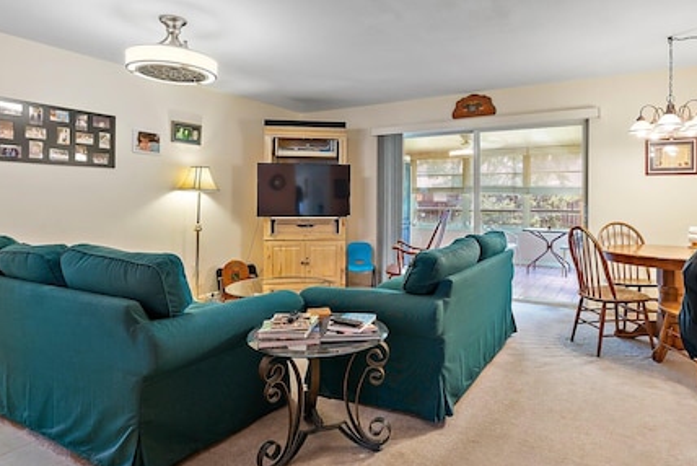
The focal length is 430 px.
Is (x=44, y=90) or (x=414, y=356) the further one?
(x=44, y=90)

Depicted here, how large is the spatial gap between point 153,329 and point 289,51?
2.60 meters

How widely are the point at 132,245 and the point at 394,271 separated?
8.72 feet

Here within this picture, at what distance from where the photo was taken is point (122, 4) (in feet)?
9.26

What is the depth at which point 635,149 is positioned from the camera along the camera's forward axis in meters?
3.81

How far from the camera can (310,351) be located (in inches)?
71.1

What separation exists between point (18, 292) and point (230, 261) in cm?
303

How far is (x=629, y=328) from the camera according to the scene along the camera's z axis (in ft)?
11.9

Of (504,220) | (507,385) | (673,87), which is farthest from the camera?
(504,220)

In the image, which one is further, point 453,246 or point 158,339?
point 453,246

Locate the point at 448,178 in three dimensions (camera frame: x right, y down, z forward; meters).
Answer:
(1.28, -0.69, 5.26)

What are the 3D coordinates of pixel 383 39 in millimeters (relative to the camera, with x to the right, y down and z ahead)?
(286, -1504, 3245)

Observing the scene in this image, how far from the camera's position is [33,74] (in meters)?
3.69

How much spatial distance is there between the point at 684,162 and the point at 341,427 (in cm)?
379

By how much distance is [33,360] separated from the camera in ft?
7.61

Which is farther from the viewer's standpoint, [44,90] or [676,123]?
[44,90]

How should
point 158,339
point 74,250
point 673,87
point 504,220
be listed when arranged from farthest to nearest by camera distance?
point 504,220
point 673,87
point 74,250
point 158,339

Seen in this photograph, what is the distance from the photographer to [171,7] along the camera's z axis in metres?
2.83

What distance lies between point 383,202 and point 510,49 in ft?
8.61

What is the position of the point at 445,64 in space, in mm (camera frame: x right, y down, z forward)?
(898, -1544, 3760)

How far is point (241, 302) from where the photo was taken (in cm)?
220

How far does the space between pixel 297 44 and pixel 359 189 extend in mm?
2517

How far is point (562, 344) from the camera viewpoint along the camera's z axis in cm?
328
